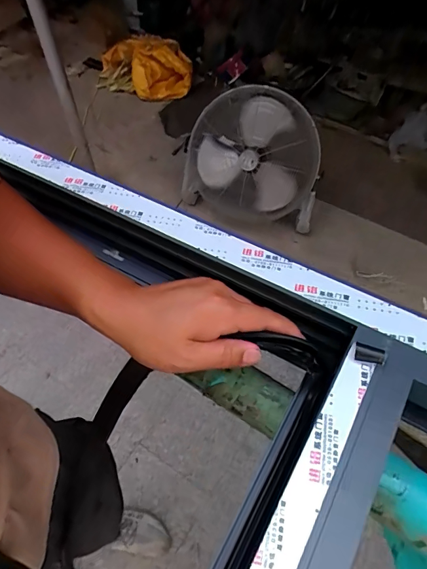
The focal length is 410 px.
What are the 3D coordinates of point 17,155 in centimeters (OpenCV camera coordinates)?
(-22.6, -14.8, 46.6)

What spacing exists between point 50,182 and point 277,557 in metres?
0.400

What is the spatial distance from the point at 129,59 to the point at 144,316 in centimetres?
269.7

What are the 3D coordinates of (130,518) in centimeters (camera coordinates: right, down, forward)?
(-24.7, 70.0, 120.9)

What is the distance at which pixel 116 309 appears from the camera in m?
0.357

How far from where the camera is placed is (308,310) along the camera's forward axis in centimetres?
35.6

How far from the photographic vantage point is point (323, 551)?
0.242 metres

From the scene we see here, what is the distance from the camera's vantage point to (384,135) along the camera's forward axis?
6.448 ft

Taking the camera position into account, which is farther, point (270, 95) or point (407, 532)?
point (270, 95)

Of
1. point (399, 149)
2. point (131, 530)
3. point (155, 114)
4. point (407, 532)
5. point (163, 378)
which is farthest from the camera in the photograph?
point (155, 114)

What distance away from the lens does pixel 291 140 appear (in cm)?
149.1

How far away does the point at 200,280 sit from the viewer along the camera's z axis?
37.4cm

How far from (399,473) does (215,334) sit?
19.2 cm

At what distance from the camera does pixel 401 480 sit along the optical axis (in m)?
0.336

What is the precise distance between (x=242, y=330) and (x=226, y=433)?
44.61 inches

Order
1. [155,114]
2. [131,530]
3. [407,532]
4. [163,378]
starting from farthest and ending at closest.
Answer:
[155,114], [163,378], [131,530], [407,532]

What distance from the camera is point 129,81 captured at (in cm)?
251.4

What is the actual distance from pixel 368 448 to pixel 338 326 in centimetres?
10.4

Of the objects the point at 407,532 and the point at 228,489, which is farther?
the point at 228,489

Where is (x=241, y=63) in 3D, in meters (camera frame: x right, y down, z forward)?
(0.157, -1.247, 2.279)

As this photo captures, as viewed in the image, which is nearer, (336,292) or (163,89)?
(336,292)

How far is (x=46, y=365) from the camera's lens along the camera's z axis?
4.886 feet

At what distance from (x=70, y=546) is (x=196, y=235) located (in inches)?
21.74
